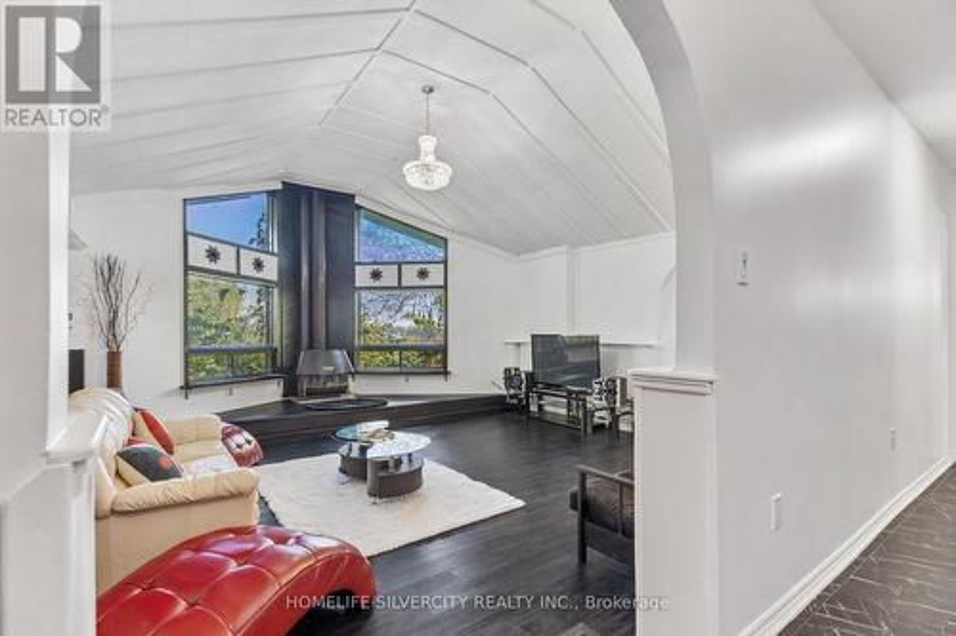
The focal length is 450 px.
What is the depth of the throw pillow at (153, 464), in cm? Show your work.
Edges: (117, 472), (177, 463)
Physical size ≈ 34.3 cm
Size in pixels = √((177 − 117)² + (472 − 463)²) = 61 px
Distance = focal length × physical size ÷ size in pixels = 450 × 34.3 ÷ 61 = 253.0 cm
